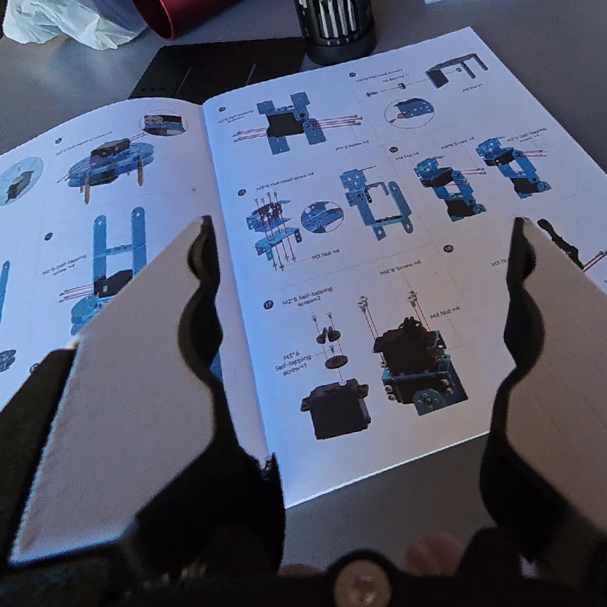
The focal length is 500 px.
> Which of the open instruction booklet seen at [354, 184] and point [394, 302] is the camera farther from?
the open instruction booklet seen at [354, 184]
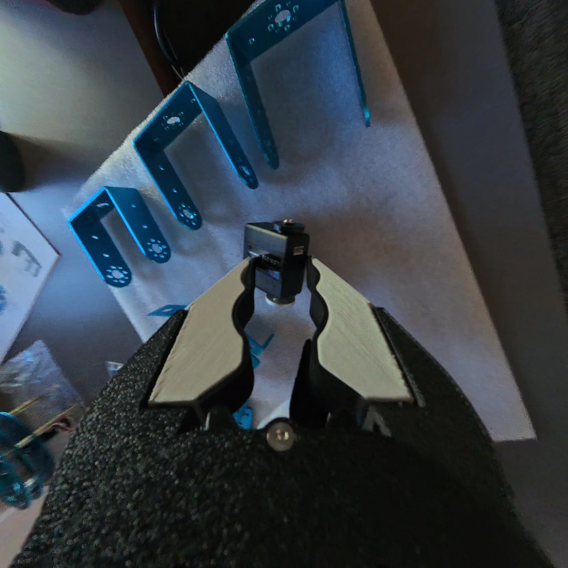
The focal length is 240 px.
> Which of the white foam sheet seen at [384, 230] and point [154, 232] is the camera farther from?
point [154, 232]
